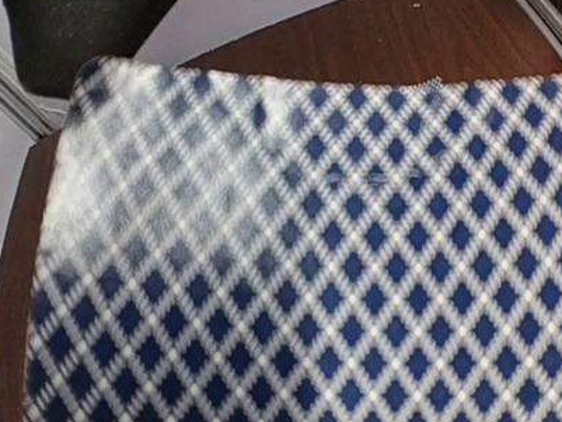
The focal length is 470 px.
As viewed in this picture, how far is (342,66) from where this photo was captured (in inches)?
18.71

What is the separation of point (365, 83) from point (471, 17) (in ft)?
0.47

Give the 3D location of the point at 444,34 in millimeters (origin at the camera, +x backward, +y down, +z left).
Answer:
(-446, -186, -164)

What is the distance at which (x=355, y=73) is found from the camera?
1.516ft

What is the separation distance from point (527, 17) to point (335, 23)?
219mm

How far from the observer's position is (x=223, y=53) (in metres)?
0.58

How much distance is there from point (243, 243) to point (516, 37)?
18.21 inches

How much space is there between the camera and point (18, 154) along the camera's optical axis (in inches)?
26.34

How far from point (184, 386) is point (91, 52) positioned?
57mm

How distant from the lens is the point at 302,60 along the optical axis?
1.666ft

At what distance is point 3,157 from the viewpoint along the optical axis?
636 millimetres

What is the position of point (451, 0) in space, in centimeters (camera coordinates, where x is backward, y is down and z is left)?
(-47.3, -24.1, -18.5)

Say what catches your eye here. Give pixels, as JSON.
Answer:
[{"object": "playing cards", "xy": [355, 314]}]

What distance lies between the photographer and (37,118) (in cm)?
69.9

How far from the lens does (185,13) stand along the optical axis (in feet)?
1.89
